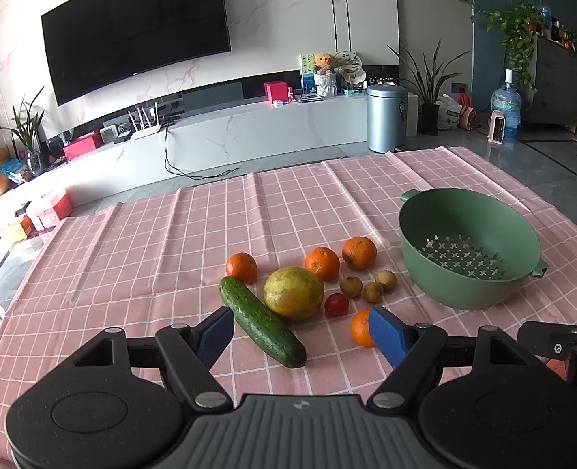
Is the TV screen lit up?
No, it's dark.
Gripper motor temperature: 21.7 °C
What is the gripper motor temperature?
The gripper motor temperature is 21.7 °C.
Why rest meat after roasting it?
Resting lets the juices redistribute, so the meat stays moist when it's cut.
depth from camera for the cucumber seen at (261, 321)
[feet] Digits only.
1
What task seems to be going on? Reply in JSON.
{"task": "picking up fruit and vegetables from the table, possibly to put them in the colander"}
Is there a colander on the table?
Yes, there is a green colander on the table.
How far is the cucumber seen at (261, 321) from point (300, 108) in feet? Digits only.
5
